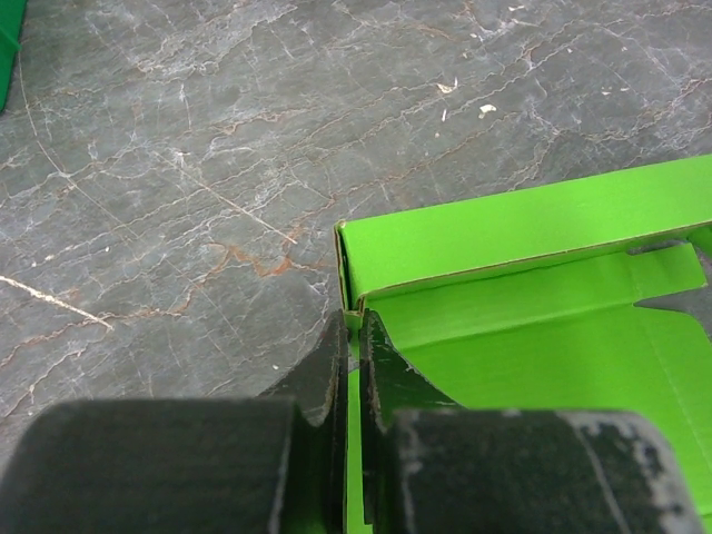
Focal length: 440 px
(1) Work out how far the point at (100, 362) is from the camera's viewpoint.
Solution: About 0.185 metres.
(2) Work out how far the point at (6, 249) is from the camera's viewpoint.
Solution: About 0.205 metres.
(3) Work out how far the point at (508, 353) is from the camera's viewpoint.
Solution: About 0.180 metres.
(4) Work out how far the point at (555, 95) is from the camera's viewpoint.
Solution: About 0.229 metres.
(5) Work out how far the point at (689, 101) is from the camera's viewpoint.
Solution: About 0.226 metres.
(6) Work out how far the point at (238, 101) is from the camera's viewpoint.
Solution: About 0.232 metres.
